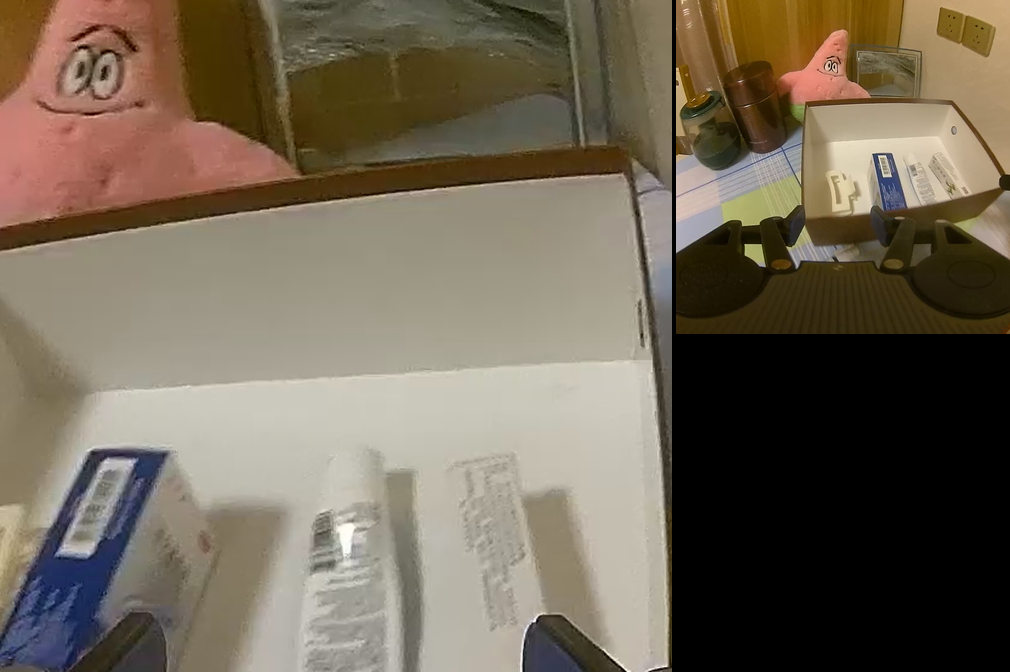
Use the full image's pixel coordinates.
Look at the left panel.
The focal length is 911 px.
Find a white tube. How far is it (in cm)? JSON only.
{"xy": [349, 597], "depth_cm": 34.7}
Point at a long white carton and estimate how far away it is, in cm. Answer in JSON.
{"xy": [500, 549], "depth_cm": 31.4}
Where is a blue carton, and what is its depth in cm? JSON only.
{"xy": [106, 561], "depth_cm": 32.2}
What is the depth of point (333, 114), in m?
0.535
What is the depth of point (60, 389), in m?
0.496
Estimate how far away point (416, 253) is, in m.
0.391
